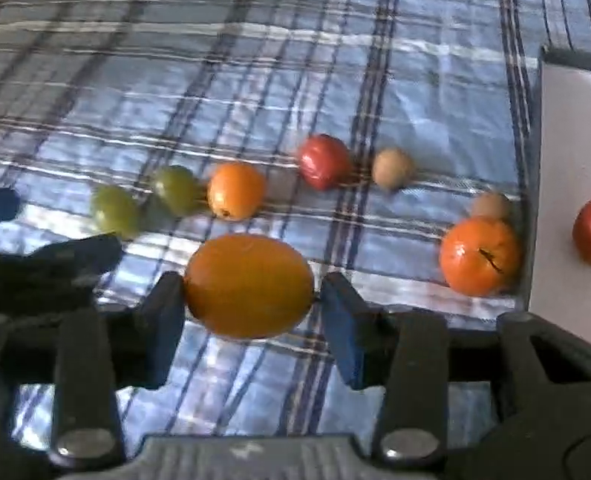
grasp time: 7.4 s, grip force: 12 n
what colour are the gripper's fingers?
black
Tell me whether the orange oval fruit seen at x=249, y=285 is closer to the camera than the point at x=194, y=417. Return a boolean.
true
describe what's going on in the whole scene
a gripper is holding an orange, oval-looking fruit between its two fingers. below it, several small round items in green, orange, red and brown are spread over a plaid cloth. part of a pale tray or box with a dark rim is at the right, with something red in it.
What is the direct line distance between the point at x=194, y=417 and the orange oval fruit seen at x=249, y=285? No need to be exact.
about 123 mm
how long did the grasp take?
7.4 s
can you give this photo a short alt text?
a gripper holds an orange fruit above a plaid cloth with more small fruit-like items on it.
